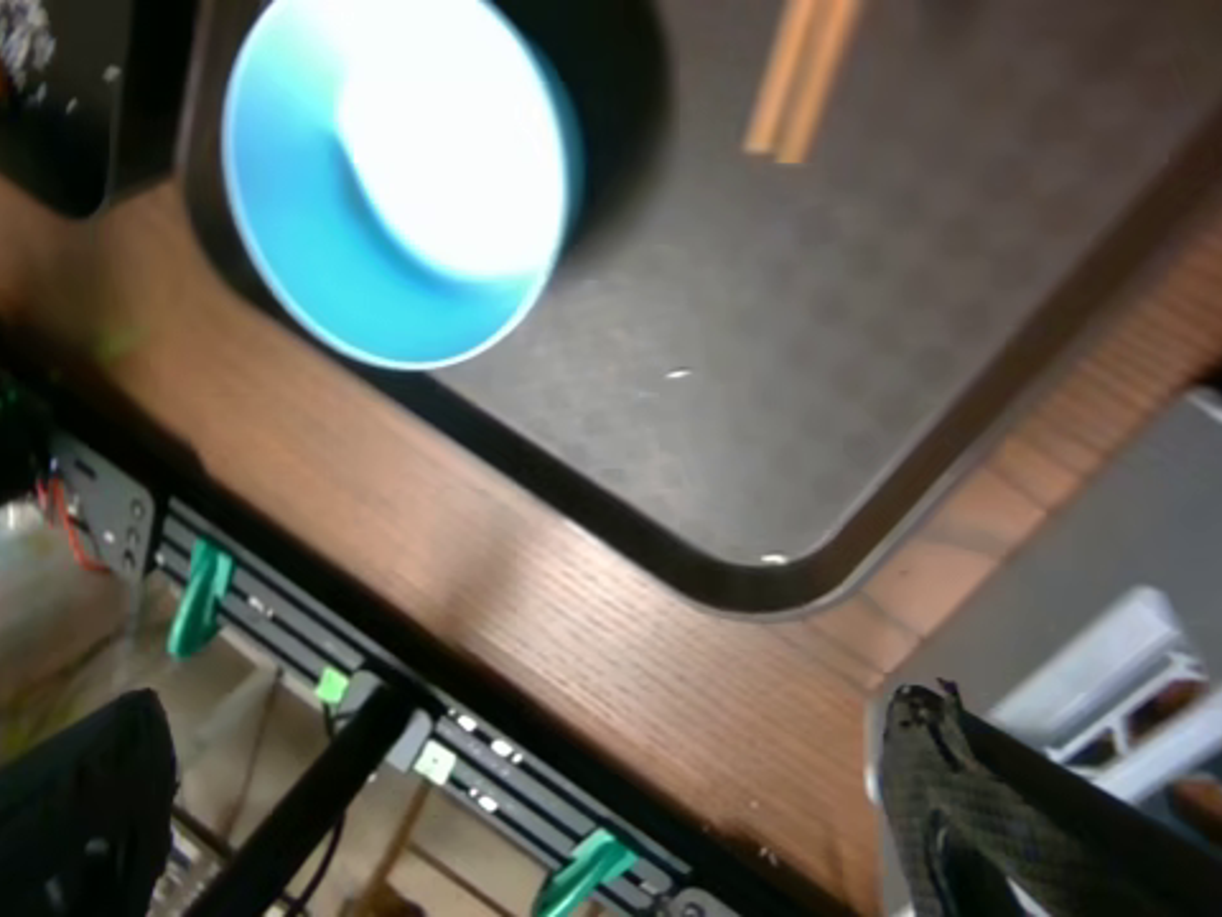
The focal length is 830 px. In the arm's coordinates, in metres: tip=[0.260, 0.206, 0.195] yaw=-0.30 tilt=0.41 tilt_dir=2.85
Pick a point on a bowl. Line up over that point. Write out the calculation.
Bowl: pixel (400, 131)
Spot straight below the gripper: (767, 316)
Gap right in the picture ≈ -0.131 m
Gap up in the picture ≈ 0.053 m
Picture right, in the arm's axes = (cos(yaw), sin(yaw)) = (cos(-0.30), sin(-0.30)) = (0.955, -0.296)
Picture up, in the arm's axes = (-sin(yaw), cos(yaw)) = (0.296, 0.955)
Move = gap right * picture right + gap up * picture up = -0.131 * (0.955, -0.296) + 0.053 * (0.296, 0.955) = (-0.109, 0.089) m
New position = tip + move = (0.260, 0.206) + (-0.109, 0.089) = (0.151, 0.295) m
Distance to move = sqrt((-0.109)^2 + 0.089^2) = 0.141 m
Lined up before the move (within 0.02 m)? 0.141 >= 0.02, so no
